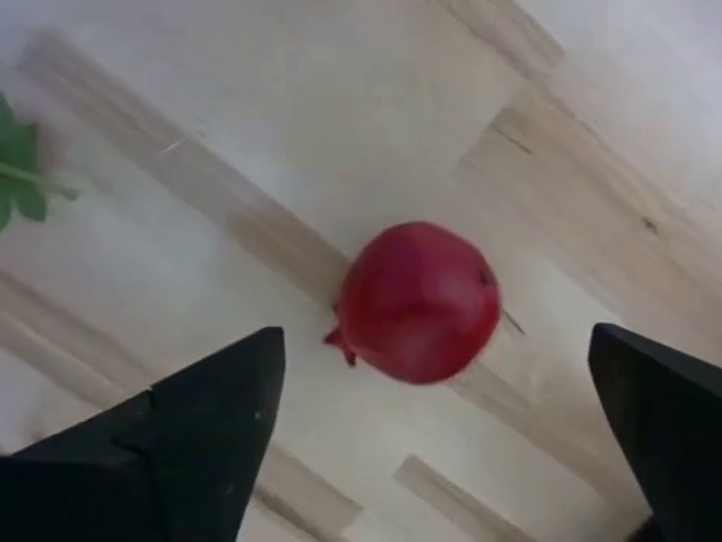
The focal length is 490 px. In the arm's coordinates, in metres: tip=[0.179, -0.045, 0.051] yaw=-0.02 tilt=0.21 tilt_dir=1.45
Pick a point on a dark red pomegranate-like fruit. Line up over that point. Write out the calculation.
Dark red pomegranate-like fruit: at (417, 307)
Spot straight below the gripper: (441, 327)
Error right in the image ≈ -0.006 m
Error up in the image ≈ 0.006 m
Image right, in the arm's axes = (cos(yaw), sin(yaw)) = (cos(-0.02), sin(-0.02)) = (1.000, -0.020)
Image up, in the arm's axes = (-sin(yaw), cos(yaw)) = (0.020, 1.000)
Move = error right * image right + error up * image up = -0.006 * (1.000, -0.020) + 0.006 * (0.020, 1.000) = (-0.006, 0.006) m
Goal = tip + move = (0.179, -0.045) + (-0.006, 0.006) = (0.173, -0.039) m
Length of the move = sqrt((-0.006)^2 + 0.006^2) = 0.008 m
Lined up to begin with (within 0.02 m)? 0.008 < 0.02, so yes
